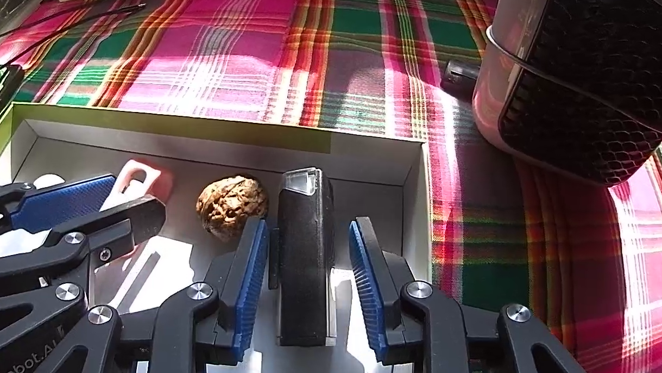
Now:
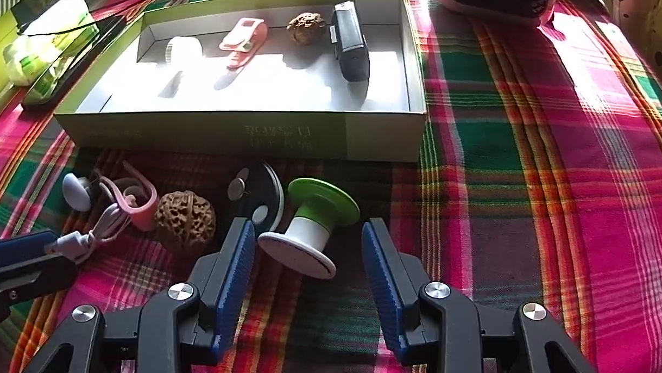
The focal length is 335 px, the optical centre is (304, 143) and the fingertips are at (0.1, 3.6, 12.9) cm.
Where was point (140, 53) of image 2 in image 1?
[16, 163]
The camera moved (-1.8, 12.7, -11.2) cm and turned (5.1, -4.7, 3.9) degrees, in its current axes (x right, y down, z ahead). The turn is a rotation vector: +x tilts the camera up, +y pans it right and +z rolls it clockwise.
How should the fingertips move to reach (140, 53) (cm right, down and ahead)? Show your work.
Match in image 1: (16, 163)
Lens distortion: too large to triangulate
Depth ≈ 28.5 cm
Right of the camera ≈ -15.7 cm
Down from the camera ≈ -8.6 cm
Offset = (right, down, depth) - fingertips = (-15.7, -8.6, 28.5) - (0.1, 3.6, 12.9) = (-15.8, -12.2, 15.6) cm
Is that point where the fingertips would close? no
